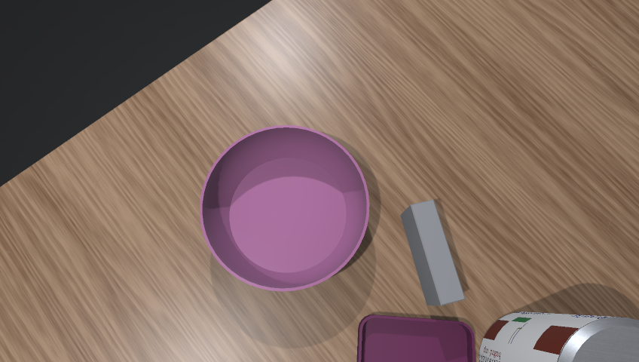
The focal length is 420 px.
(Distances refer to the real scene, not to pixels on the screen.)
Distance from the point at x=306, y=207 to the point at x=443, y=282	12 centimetres
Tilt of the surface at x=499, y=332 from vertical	0°
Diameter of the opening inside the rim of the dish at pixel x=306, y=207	12 centimetres
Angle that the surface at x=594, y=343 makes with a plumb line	90°
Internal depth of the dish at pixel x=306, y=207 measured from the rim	3 centimetres
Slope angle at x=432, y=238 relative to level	0°
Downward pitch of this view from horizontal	74°
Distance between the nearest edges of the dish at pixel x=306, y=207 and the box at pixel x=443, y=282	3 centimetres
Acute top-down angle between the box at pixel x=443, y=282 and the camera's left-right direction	77°
